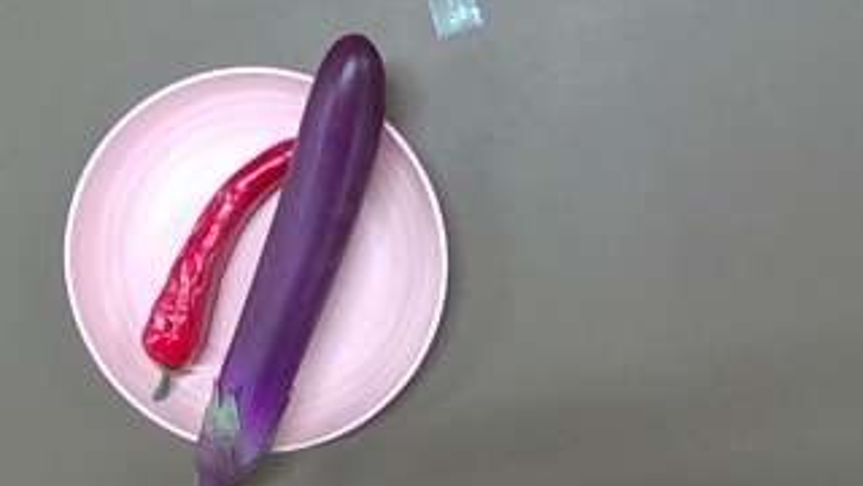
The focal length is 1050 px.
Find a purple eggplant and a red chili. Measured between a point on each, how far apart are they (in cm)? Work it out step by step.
Purple eggplant: at (324, 184), depth ~ 50.6 cm
Red chili: at (182, 306), depth ~ 52.9 cm
Offset in the image plane ~ 9.6 cm
Depth offset = 52.9 - 50.6 = 2.3 cm
Distance = sqrt(offset in the image plane**2 + depth offset**2) = sqrt(9.6**2 + 2.3**2) = 9.9 cm
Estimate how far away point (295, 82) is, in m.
0.53
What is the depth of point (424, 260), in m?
0.54
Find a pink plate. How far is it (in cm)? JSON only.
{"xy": [144, 184], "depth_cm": 54.6}
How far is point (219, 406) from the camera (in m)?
0.52
